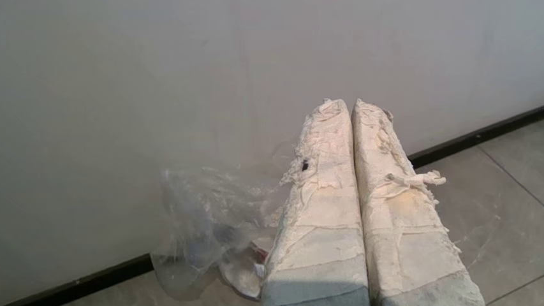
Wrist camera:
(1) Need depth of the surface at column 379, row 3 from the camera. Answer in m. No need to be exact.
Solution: 0.71 meters
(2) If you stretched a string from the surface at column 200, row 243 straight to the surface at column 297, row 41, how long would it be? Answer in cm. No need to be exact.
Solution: 39 centimeters
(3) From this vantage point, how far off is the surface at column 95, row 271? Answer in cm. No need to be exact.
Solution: 89 centimeters
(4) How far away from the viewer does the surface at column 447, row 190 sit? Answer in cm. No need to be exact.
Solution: 97 centimeters
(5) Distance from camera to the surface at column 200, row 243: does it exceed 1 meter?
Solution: no
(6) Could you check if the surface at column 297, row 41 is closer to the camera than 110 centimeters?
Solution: yes
